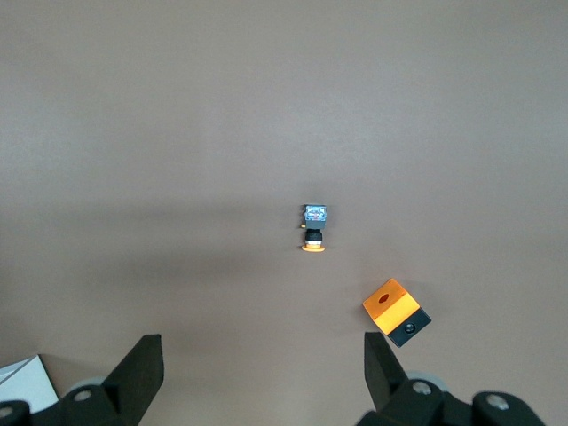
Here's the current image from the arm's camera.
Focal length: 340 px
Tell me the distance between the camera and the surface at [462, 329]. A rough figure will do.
Approximately 63cm.
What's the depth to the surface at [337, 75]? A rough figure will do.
Approximately 56cm.
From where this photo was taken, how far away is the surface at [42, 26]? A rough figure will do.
Approximately 53cm.
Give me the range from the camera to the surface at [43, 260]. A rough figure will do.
Approximately 59cm.
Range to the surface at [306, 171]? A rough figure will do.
Approximately 58cm.
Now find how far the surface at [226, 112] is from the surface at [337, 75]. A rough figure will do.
Approximately 19cm.
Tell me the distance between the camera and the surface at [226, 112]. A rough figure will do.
Approximately 56cm.
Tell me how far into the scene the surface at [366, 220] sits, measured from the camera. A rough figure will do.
Approximately 59cm.
